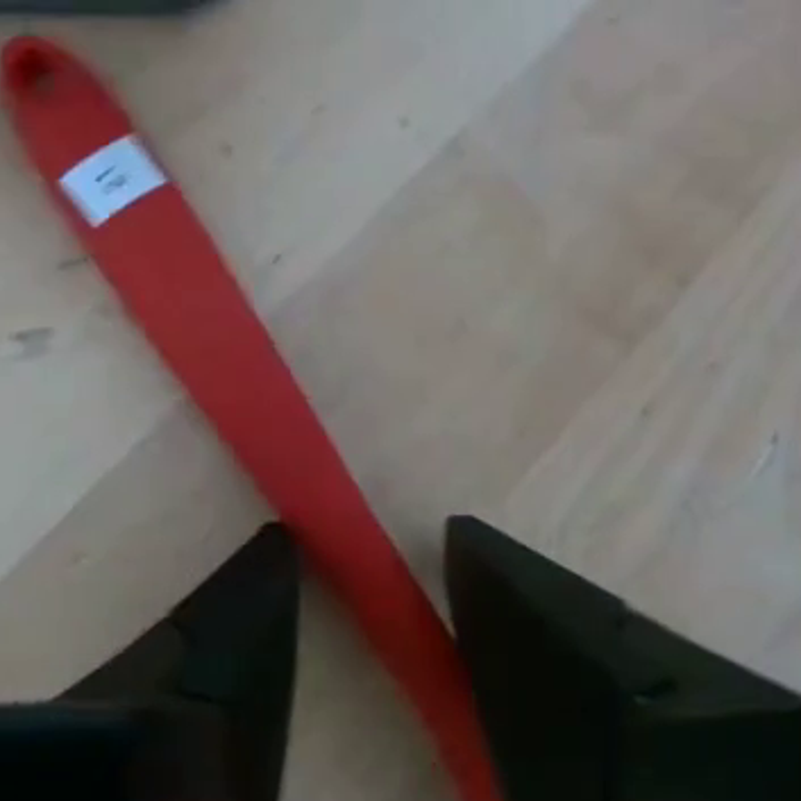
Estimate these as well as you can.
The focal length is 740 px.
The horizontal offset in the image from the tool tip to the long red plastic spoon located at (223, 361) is 20 millimeters left.
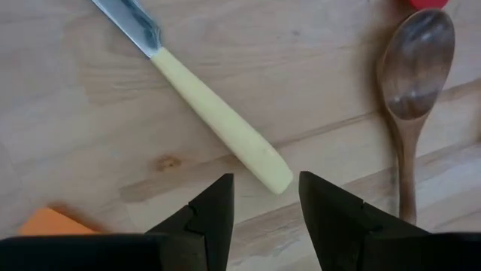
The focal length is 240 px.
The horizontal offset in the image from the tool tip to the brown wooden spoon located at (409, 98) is 101 millimeters right.
